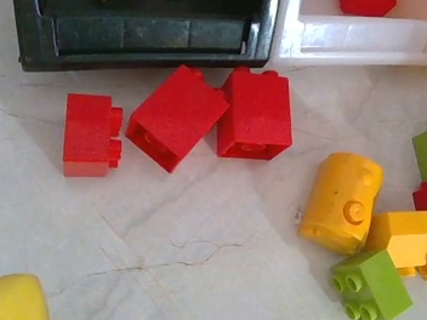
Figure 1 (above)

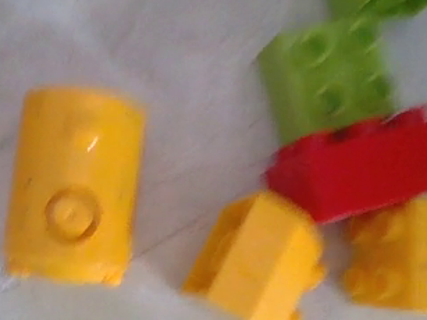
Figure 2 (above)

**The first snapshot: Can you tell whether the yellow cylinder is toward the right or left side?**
Right.

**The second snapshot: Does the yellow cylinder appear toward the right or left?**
Left.

